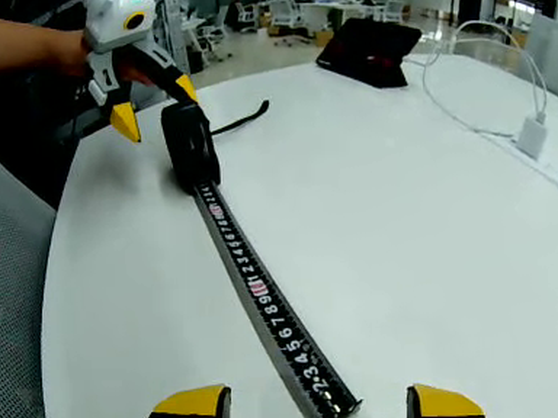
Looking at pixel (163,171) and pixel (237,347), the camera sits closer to pixel (237,347).
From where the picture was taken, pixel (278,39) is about 420.6 cm away.
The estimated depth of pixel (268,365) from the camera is 17.5 cm.
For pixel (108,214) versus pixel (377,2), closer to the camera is pixel (108,214).
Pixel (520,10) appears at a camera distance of 325.1 cm.
